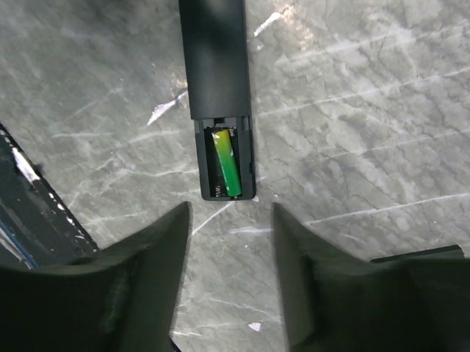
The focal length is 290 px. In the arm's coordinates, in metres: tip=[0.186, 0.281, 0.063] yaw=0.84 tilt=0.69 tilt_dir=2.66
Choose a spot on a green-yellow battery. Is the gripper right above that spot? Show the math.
Green-yellow battery: at (221, 137)
Where the gripper would land: (245, 189)
Gap right in the picture ≈ -0.014 m
Gap up in the picture ≈ 0.034 m
Picture right, in the arm's axes = (cos(yaw), sin(yaw)) = (cos(0.84), sin(0.84)) = (0.667, 0.745)
Picture up, in the arm's axes = (-sin(yaw), cos(yaw)) = (-0.745, 0.667)
Move = gap right · picture right + gap up · picture up = -0.014 · (0.667, 0.745) + 0.034 · (-0.745, 0.667) = (-0.035, 0.012) m
New position = tip + move = (0.186, 0.281) + (-0.035, 0.012) = (0.151, 0.293) m
Distance to move = √((-0.035)² + 0.012²) = 0.037 m
Lined up (within 0.02 m)? 0.037 ≥ 0.02, so no
